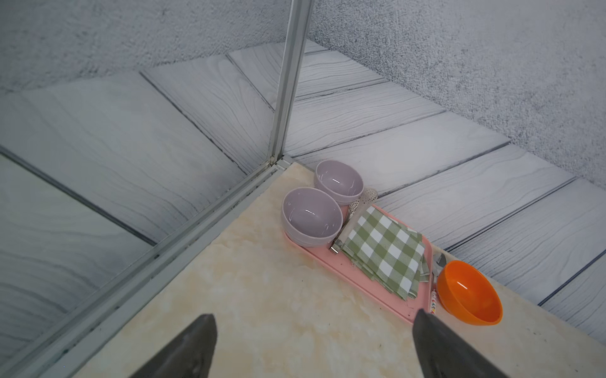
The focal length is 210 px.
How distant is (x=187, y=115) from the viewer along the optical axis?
1.064 ft

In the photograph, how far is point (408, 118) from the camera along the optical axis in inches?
19.51

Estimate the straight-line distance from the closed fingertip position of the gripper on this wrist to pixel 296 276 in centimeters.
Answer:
27.6

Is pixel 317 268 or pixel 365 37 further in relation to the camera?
pixel 365 37

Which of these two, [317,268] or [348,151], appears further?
[348,151]

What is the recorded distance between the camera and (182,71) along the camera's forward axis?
0.958 feet

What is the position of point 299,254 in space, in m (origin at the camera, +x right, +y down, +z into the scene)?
(-0.021, 0.092, 0.386)

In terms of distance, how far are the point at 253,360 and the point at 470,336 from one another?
379 millimetres

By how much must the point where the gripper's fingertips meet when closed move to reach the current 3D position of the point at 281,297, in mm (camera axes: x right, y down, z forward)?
(-46, 93, 237)

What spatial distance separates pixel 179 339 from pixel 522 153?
0.66m

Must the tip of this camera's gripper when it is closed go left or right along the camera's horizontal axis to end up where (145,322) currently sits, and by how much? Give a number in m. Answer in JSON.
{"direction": "left", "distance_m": 0.211}

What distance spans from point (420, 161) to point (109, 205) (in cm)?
56.9

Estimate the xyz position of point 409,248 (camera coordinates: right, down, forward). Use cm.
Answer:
(20.7, 9.4, 44.4)

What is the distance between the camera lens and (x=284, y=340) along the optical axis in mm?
299

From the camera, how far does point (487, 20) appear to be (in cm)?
42.5

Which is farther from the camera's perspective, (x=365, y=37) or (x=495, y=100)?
(x=365, y=37)

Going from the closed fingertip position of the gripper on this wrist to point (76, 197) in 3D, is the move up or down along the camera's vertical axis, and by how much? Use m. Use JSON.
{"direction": "up", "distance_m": 0.054}

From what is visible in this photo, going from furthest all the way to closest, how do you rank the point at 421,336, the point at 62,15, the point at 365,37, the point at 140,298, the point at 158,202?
the point at 365,37, the point at 158,202, the point at 140,298, the point at 62,15, the point at 421,336

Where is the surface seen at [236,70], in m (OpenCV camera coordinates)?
(-0.133, -0.219, 0.381)

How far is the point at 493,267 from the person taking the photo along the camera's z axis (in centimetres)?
48.4

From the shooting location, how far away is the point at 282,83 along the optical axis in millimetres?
438

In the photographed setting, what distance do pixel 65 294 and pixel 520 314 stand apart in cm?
77.7

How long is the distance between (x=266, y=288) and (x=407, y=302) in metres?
0.25

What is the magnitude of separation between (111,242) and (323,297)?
0.31m

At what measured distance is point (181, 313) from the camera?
0.28 metres

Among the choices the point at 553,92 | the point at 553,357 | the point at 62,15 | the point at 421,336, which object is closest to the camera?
the point at 421,336

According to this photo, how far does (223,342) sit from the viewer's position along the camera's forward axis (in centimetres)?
27.8
